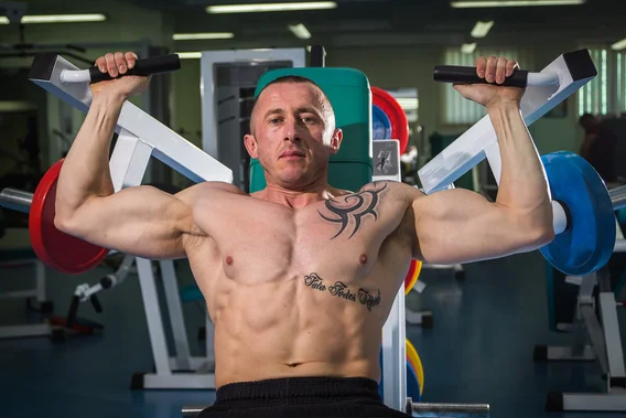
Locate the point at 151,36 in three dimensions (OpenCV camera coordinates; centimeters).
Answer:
(-167, -178, 804)

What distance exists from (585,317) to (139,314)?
3.27m

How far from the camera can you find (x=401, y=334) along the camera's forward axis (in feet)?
7.27

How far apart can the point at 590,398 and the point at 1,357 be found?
3.01 metres

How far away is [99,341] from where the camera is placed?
181 inches

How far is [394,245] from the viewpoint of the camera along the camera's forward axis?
1742mm

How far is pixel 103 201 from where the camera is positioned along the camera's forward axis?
172cm

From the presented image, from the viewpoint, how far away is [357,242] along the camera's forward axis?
5.51 ft

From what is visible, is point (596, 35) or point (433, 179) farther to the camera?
point (596, 35)

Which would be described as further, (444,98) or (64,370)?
(444,98)

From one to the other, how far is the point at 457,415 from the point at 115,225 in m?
0.99

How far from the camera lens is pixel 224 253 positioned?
66.8 inches

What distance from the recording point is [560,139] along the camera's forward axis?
24.6 ft

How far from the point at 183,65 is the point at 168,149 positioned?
6.03 metres

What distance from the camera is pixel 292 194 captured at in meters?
1.84

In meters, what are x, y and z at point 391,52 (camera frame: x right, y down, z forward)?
(0.79, -1.56, 7.78)

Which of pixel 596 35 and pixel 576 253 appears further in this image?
pixel 596 35

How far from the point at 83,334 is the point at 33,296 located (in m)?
1.28

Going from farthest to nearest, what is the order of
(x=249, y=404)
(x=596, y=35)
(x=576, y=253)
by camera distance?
(x=596, y=35), (x=576, y=253), (x=249, y=404)

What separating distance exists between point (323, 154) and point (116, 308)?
438 cm

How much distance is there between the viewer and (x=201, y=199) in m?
1.78

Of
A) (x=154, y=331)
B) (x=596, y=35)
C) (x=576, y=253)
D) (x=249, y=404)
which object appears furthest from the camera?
(x=596, y=35)

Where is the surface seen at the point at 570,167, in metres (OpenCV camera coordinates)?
(0.66, -0.11, 1.99)
